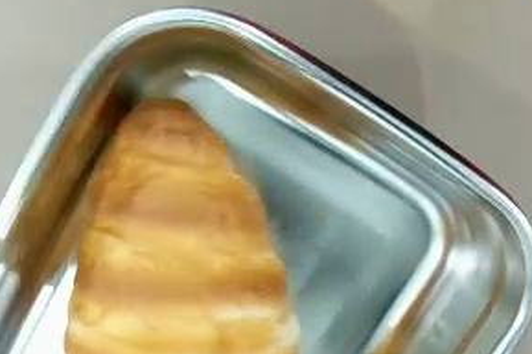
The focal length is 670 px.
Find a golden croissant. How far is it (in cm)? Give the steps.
Position in the image: (177, 318)
Edge pixels: (68, 313), (297, 350)
Apparent size = sqrt((297 - 68)^2 + (350 - 313)^2) = 232 px
Real size ≈ 6.5 cm
Distance from the camera = focal length * real size / apparent size = 670 * 6.5 / 232 = 18.8 cm
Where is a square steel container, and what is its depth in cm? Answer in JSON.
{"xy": [477, 283], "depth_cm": 18.3}
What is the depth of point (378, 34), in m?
0.195
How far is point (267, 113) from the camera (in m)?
0.198
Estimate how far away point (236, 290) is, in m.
0.176
